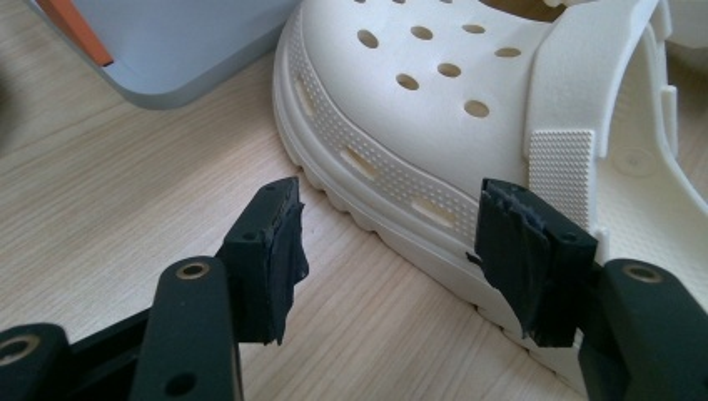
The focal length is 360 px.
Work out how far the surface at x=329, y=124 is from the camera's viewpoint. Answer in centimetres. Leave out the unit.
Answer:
15.2
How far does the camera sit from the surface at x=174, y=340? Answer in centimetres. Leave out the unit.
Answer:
5.3
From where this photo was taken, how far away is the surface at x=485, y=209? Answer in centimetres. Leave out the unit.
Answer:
9.7
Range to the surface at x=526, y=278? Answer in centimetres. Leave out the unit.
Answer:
8.0
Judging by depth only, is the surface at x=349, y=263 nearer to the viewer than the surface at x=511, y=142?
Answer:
No.
